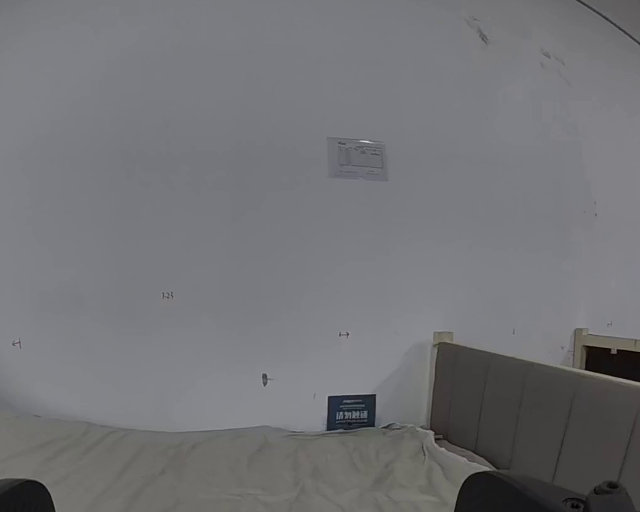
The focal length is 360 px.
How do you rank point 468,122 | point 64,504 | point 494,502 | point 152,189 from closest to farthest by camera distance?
point 494,502 → point 64,504 → point 152,189 → point 468,122

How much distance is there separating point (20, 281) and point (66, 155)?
20.64 inches

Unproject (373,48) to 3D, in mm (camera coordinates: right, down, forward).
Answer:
(255, -888, 1380)

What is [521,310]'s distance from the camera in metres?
1.339

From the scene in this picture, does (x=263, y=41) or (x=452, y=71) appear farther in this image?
(x=452, y=71)

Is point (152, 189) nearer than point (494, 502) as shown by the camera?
No

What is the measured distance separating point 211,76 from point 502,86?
1.308m

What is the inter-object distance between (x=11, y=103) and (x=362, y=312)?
5.728 ft

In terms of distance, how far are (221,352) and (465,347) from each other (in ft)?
2.543

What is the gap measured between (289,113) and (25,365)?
139.2cm

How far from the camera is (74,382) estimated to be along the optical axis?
39.75 inches

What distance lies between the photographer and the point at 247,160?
1.223 m

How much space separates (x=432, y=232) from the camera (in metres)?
1.306

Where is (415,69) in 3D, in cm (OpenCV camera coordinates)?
(42.8, -80.4, 139.9)

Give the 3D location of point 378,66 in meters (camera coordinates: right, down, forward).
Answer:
(0.265, -0.792, 1.370)

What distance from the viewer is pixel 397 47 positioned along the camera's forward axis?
1403 millimetres

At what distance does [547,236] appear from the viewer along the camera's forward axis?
4.624 feet

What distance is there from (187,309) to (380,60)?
125.5cm

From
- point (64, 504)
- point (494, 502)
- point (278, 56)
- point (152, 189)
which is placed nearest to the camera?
point (494, 502)

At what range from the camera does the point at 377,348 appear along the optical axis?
121.3cm

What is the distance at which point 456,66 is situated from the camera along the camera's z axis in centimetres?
144.5

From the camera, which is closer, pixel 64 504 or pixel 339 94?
pixel 64 504

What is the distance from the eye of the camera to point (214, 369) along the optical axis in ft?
3.636
